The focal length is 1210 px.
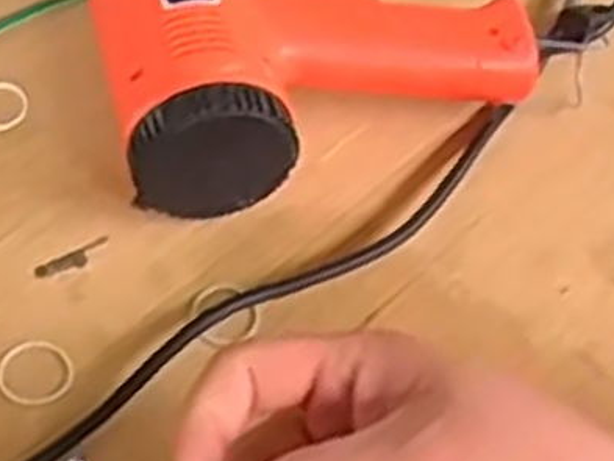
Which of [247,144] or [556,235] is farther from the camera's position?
[556,235]

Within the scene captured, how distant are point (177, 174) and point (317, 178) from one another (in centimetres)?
8.5

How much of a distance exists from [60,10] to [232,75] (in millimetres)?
156

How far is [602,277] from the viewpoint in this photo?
0.520 metres

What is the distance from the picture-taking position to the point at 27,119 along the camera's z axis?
1.836 feet

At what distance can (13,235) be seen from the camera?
51.8cm

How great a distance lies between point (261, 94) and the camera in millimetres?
482

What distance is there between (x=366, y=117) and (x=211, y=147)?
113 mm

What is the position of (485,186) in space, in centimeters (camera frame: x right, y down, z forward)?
(7.9, -2.0, 54.6)

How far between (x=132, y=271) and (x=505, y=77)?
0.187m

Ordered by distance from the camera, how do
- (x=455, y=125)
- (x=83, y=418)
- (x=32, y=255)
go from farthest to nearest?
1. (x=455, y=125)
2. (x=32, y=255)
3. (x=83, y=418)

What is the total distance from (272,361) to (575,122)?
0.255m

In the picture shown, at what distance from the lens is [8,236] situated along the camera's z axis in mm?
517

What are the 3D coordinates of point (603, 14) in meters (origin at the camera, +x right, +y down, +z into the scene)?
(0.138, -0.101, 0.576)

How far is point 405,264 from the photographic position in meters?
0.519

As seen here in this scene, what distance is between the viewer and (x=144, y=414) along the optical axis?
462mm

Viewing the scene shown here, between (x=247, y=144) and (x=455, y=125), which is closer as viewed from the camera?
(x=247, y=144)

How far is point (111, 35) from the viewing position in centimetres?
52.6

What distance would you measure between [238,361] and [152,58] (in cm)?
16.6

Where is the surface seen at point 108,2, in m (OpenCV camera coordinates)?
(-0.089, -0.103, 0.537)

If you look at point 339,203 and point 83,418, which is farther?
point 339,203

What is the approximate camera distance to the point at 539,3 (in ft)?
2.055

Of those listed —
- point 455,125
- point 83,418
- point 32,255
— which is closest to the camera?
point 83,418
